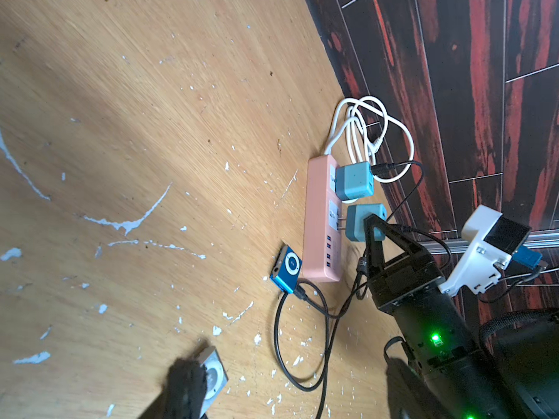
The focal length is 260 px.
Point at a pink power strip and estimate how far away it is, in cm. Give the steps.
Location: (321, 261)
Endpoints: (320, 281), (329, 155)
Apparent span = sqrt((329 - 320)^2 + (281 - 155)^2) = 126 px
Actual span: about 15.4 cm
Distance = focal length * actual span / apparent span = 260 * 15.4 / 126 = 31.8 cm
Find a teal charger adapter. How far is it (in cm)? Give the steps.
Location: (354, 177)
Endpoints: (335, 184), (373, 177)
Apparent span = sqrt((373 - 335)^2 + (184 - 177)^2) = 39 px
Actual span: about 4.8 cm
Distance = focal length * actual span / apparent span = 260 * 4.8 / 39 = 32.0 cm
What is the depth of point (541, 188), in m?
0.630
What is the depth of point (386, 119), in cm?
54.9
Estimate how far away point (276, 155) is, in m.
0.301
